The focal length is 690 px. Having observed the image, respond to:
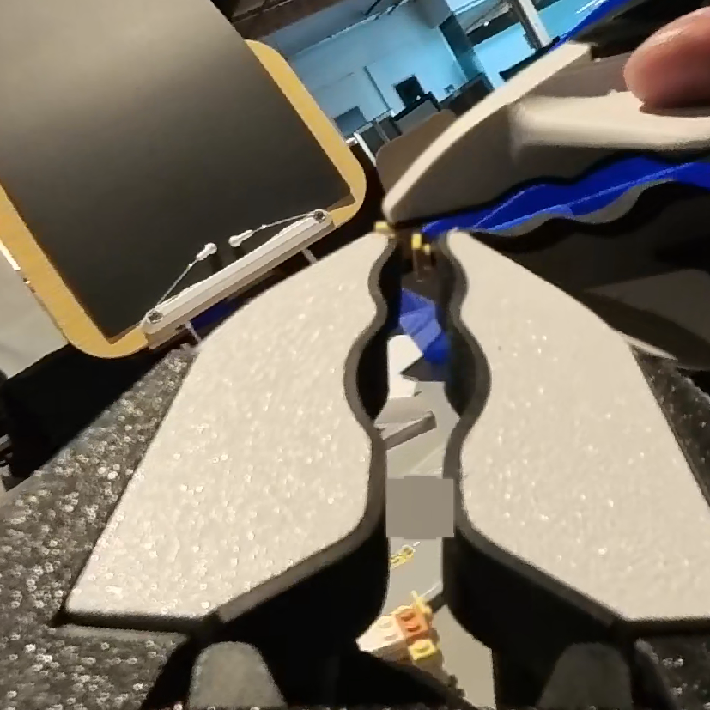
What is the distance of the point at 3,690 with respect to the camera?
0.06 meters

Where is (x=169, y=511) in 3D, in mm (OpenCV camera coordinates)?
(-19, 16, 76)

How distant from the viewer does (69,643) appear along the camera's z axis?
66mm

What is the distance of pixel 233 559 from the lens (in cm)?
7.1

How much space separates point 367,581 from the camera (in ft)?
0.25

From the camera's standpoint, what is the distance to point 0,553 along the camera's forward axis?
0.242 ft

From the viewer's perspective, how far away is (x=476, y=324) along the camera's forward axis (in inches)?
3.89

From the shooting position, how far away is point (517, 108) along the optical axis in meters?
0.13

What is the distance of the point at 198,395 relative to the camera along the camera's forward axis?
0.09 meters

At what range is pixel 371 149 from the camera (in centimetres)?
325.0
